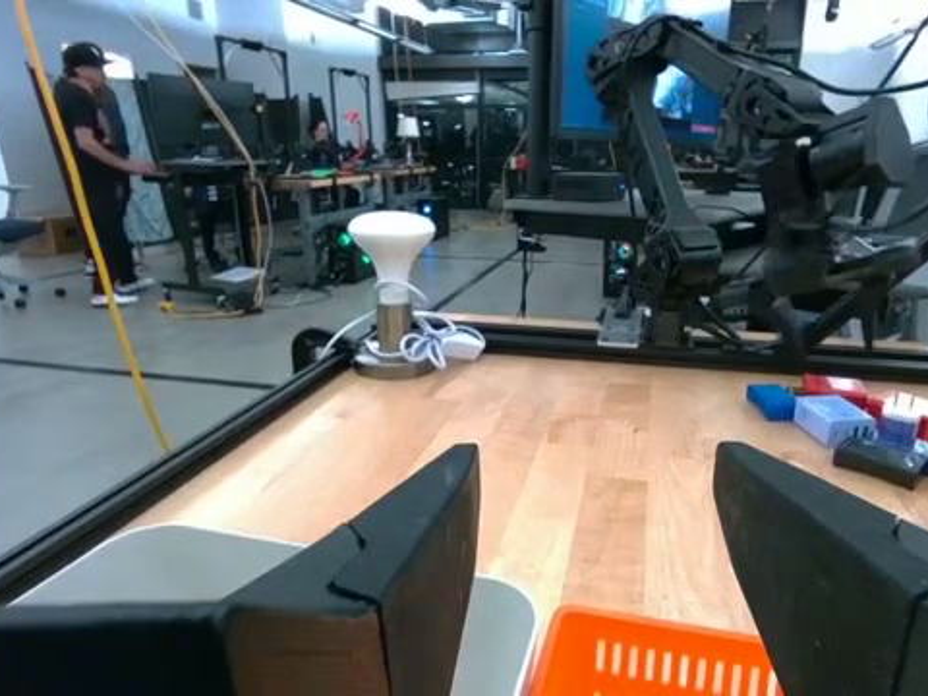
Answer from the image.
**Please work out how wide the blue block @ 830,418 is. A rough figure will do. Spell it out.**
Sixty-eight millimetres

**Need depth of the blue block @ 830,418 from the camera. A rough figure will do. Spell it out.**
Five hundred forty-one millimetres

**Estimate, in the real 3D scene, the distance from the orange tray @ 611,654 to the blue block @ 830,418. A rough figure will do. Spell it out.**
Three hundred sixty-eight millimetres

